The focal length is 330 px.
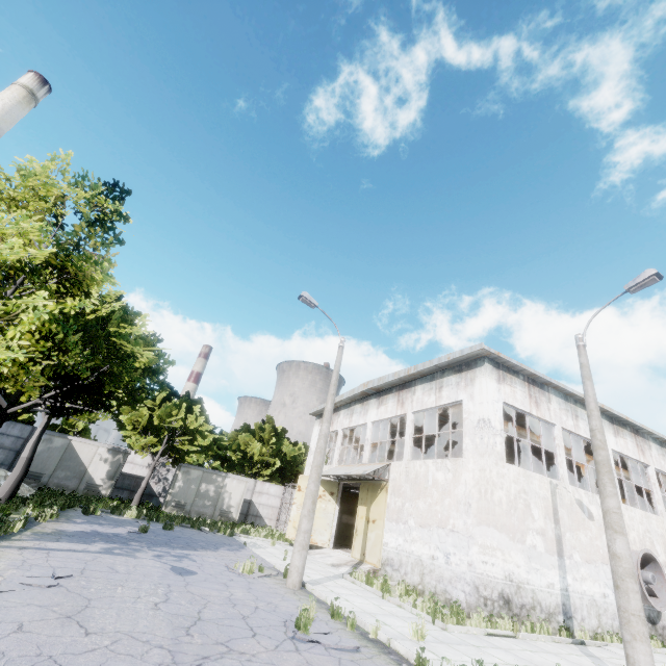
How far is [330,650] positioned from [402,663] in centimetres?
142

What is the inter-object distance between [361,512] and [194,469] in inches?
535

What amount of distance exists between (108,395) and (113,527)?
5.69 metres

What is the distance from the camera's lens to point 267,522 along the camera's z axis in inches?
1168

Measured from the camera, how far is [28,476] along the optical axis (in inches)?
823

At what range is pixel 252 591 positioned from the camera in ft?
29.5

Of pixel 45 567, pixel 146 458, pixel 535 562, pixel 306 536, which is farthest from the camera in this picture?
pixel 146 458

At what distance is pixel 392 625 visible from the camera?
8.66 m

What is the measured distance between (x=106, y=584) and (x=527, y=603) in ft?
43.2

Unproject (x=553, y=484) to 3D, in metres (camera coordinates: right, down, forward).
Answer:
(9.56, 6.58, 14.47)

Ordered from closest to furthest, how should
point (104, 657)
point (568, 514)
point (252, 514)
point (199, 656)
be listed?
point (104, 657), point (199, 656), point (568, 514), point (252, 514)

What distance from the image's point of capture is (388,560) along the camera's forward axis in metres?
15.9

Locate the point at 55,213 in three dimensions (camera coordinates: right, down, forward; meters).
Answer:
(-8.24, -3.54, 9.89)

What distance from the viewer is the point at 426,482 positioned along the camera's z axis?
51.4 feet

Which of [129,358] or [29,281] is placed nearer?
[29,281]

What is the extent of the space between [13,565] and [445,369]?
1664 centimetres

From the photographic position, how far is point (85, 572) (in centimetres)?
752

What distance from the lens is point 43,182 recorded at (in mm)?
8766

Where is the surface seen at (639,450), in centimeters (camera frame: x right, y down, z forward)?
(1731, 661, 1881)

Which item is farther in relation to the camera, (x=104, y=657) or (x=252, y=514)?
(x=252, y=514)

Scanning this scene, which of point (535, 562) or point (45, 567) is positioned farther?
point (535, 562)

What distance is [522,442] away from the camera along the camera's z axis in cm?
2653

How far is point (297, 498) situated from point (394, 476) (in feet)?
26.6
